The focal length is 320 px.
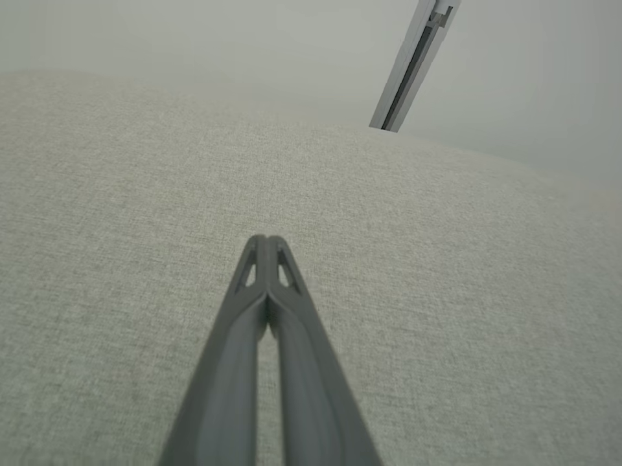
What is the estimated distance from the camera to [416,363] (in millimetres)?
166

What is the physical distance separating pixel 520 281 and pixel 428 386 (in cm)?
12.2

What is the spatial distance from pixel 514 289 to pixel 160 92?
39.5cm

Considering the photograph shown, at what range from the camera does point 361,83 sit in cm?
66.2

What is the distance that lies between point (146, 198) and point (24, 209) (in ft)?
0.23

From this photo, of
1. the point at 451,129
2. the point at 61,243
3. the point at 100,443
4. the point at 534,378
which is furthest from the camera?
the point at 451,129

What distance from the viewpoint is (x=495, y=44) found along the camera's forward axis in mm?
629

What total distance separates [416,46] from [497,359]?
63.3cm

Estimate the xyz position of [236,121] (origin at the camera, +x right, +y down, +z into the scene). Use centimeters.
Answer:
(-7.9, -12.0, 32.9)

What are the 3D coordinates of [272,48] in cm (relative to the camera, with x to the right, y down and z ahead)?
(-7.6, -36.5, 60.7)

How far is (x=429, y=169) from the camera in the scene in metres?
0.34

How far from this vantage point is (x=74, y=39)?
1.877 feet

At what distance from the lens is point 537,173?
0.40 m

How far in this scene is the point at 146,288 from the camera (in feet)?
0.51

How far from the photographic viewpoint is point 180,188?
215 millimetres

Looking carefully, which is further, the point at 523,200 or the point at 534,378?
the point at 523,200

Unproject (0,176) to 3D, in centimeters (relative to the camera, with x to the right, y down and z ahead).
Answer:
(-20.6, -3.7, 18.3)

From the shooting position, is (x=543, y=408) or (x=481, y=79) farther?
(x=481, y=79)

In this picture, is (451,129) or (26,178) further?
(451,129)

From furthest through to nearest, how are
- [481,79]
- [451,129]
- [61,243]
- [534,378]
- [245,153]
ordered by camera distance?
[451,129] → [481,79] → [245,153] → [534,378] → [61,243]

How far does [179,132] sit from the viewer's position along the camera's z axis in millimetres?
278

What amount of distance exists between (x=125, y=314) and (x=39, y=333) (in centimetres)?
3.5

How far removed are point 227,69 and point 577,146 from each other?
31.90 inches
